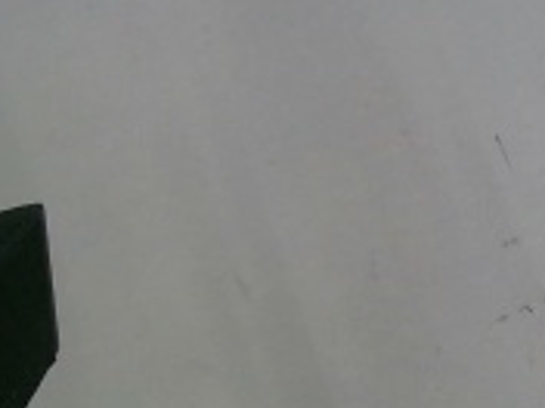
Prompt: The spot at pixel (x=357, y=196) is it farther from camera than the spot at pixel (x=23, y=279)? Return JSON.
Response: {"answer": true}

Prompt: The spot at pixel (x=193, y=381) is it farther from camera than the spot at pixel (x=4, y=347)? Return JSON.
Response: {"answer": true}

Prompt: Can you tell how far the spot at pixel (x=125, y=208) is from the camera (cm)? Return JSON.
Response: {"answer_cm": 27}

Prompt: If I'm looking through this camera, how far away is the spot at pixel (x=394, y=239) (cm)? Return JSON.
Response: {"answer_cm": 28}

